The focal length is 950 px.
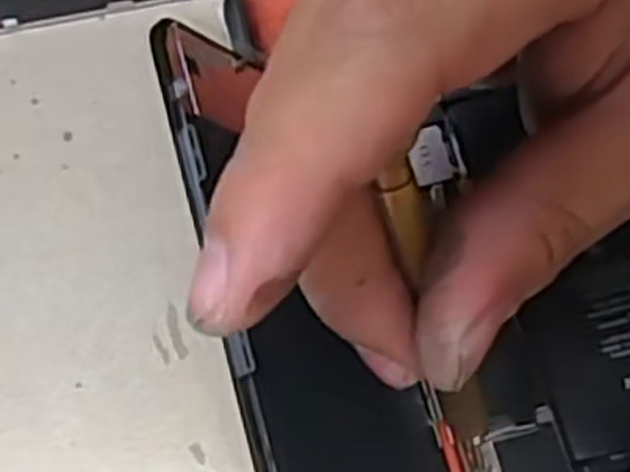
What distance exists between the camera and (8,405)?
0.229 m

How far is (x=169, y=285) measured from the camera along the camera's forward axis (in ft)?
0.793

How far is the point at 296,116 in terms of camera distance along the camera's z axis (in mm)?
125

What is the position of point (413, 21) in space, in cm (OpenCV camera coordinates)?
(1.2, -2.6, 12.6)

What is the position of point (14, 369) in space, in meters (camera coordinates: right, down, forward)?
(-0.075, 0.034, 0.234)

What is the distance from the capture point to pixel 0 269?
0.247 meters

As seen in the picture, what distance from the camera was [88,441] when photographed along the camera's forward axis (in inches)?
8.80

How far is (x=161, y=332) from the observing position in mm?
237

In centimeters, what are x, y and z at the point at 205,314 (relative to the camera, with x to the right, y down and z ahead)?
(-1.5, 1.1, 12.7)

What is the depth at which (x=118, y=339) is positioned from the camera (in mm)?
236

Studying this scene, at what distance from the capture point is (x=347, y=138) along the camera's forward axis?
12.5cm

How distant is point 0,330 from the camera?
0.239 meters
